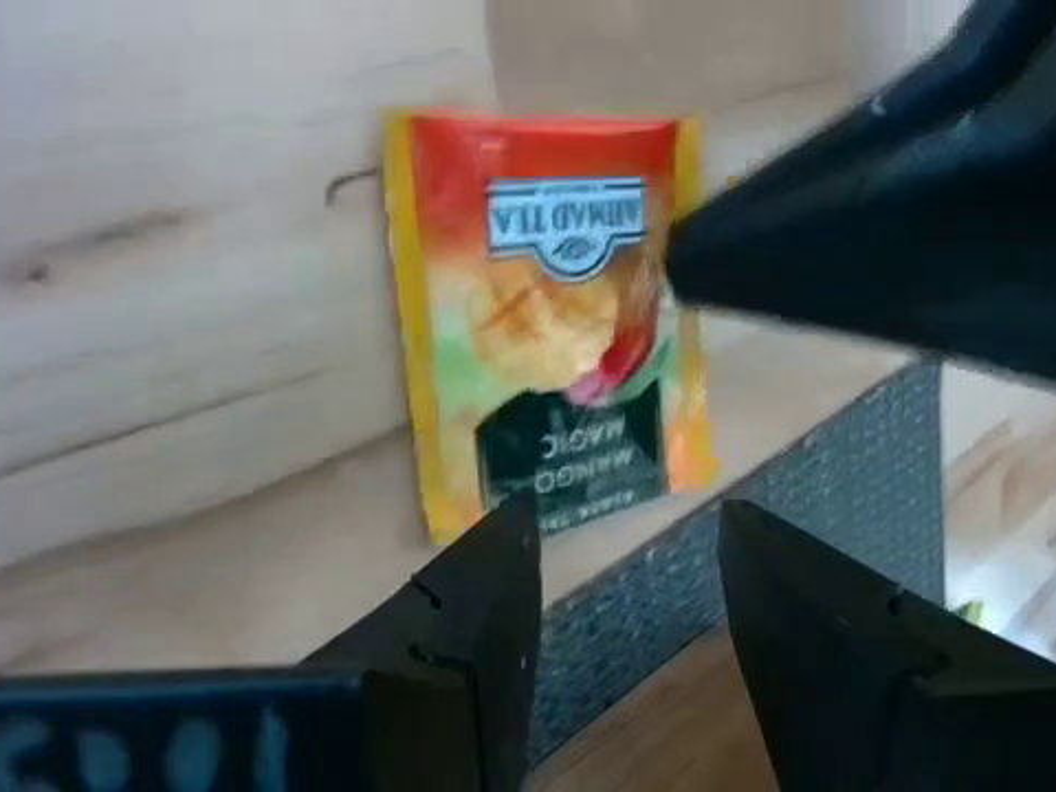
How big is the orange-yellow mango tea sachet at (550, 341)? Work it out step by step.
Physical size ≈ 7.4 cm
Edges: (540, 120), (559, 528)
Apparent size = sqrt((559 - 540)^2 + (528 - 120)^2) = 408 px
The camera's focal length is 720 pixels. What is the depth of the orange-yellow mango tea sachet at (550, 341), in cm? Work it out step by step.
Distance = focal length * physical size / apparent size = 720 * 7.4 / 408 = 13.1 cm
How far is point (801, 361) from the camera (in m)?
0.175
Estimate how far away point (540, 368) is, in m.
0.128
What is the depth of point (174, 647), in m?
0.101
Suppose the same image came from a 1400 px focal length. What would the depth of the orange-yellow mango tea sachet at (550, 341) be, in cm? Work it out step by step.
Distance = focal length * physical size / apparent size = 1400 * 7.4 / 408 = 25.4 cm
